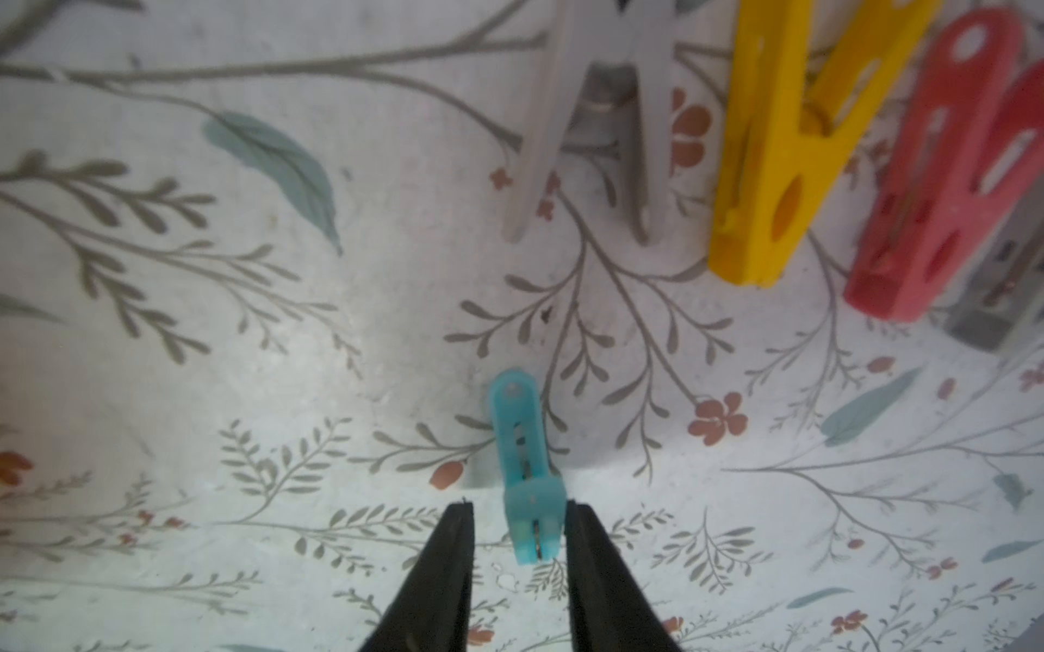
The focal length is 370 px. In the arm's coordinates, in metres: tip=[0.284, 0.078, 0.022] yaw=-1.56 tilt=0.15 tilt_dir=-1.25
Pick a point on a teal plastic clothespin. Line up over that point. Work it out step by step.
Teal plastic clothespin: at (522, 446)
Spot straight below the gripper: (519, 527)
Error right in the image ≈ 0.002 m
Error up in the image ≈ 0.017 m
Image right, in the arm's axes = (cos(yaw), sin(yaw)) = (cos(-1.56), sin(-1.56)) = (0.011, -1.000)
Image up, in the arm's axes = (-sin(yaw), cos(yaw)) = (1.000, 0.011)
Move = error right × image right + error up × image up = 0.002 × (0.011, -1.000) + 0.017 × (1.000, 0.011) = (0.017, -0.002) m
Goal = tip + move = (0.284, 0.078) + (0.017, -0.002) = (0.301, 0.076) m
Distance to move = √(0.017² + (-0.002)²) = 0.017 m
Lined up to begin with (within 0.02 m)? 0.017 < 0.02, so yes
